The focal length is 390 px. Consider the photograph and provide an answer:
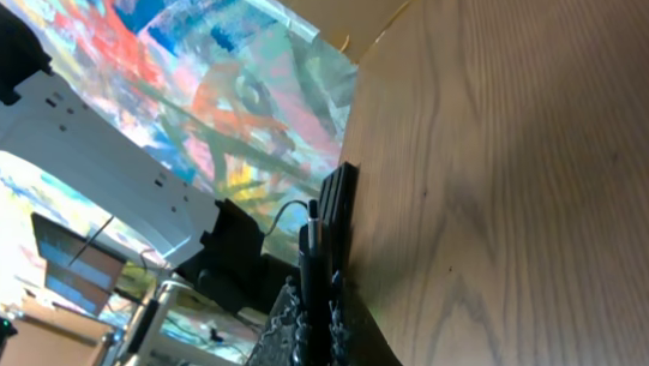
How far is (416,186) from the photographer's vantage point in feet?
1.363

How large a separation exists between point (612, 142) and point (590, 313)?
0.361ft

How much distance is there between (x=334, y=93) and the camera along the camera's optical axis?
950 mm

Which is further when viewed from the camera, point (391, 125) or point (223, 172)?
point (223, 172)

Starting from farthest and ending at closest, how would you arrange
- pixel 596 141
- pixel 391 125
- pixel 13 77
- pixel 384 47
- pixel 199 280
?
pixel 384 47, pixel 391 125, pixel 199 280, pixel 13 77, pixel 596 141

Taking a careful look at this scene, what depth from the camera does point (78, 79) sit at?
41.84 inches

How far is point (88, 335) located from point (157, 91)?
3347mm

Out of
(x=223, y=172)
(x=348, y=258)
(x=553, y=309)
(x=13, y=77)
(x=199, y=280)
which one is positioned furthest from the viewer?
(x=223, y=172)

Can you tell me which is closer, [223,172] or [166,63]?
[166,63]

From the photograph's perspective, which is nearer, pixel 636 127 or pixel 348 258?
pixel 636 127

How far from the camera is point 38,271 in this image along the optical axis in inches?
97.40

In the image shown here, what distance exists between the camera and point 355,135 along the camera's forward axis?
64.3 centimetres

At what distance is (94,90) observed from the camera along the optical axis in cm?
108.5

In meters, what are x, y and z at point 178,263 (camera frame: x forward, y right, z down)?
(0.368, -0.141, 0.077)

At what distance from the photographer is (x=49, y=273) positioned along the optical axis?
2002 mm

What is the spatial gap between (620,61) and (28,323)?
444.2 centimetres

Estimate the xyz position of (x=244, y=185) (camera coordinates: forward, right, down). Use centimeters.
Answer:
(130.5, -27.3, 0.8)

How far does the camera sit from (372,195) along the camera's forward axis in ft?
1.610

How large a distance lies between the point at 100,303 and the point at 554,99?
2435mm

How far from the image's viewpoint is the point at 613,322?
0.202 meters

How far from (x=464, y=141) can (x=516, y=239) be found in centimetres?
13.4

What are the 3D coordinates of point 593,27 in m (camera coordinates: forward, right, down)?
(0.313, 0.212, -0.124)

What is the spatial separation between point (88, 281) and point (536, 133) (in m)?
2.228
